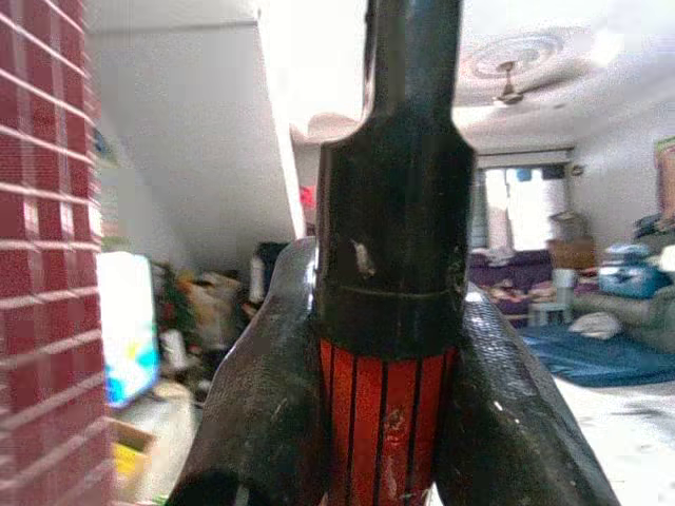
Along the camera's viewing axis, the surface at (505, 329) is 6.8 cm out.
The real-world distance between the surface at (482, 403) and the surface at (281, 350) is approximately 2.8 cm.
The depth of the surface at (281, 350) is 6.0 cm.
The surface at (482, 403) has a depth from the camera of 5.7 cm.
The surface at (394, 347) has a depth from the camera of 5.8 cm.
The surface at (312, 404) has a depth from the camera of 5.8 cm.
